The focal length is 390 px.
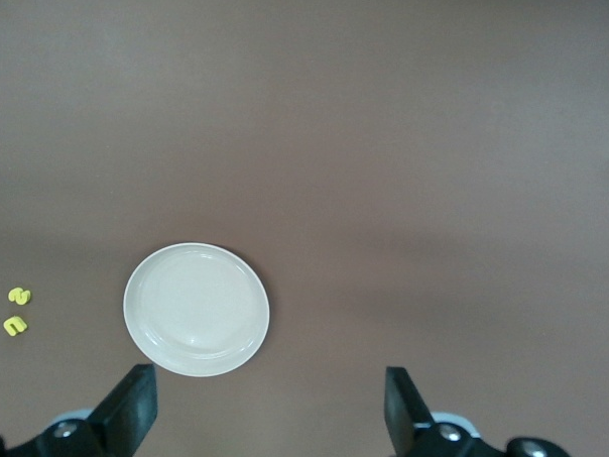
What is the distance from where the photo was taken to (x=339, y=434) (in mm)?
608

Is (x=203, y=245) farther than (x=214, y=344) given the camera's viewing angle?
No

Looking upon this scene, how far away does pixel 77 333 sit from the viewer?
557mm

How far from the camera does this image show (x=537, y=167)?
20.63 inches

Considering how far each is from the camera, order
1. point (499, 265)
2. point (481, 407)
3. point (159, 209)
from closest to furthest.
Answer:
1. point (159, 209)
2. point (499, 265)
3. point (481, 407)

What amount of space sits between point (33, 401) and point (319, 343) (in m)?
0.444

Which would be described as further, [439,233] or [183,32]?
[439,233]

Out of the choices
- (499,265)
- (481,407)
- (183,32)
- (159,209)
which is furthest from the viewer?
(481,407)

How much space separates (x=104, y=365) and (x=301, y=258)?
0.337 metres

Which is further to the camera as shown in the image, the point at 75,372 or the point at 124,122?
the point at 75,372

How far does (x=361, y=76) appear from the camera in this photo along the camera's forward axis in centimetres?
49.0

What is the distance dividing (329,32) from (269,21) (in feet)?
0.241

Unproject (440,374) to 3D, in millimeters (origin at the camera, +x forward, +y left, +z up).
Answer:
(588, -205, -222)

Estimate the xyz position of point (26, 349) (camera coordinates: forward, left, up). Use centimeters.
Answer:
(56.1, 40.9, -17.8)

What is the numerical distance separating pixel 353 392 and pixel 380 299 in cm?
15.7

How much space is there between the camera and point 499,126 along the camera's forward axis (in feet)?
1.673

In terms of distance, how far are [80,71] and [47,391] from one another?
0.467 meters

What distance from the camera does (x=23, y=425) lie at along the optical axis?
589 mm

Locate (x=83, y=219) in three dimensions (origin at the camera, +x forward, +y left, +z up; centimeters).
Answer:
(52.0, 29.9, 1.2)

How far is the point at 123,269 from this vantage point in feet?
1.765

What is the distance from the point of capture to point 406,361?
22.87 inches

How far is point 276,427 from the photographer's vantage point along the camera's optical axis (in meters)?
0.603

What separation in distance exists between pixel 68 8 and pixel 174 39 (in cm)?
12.9
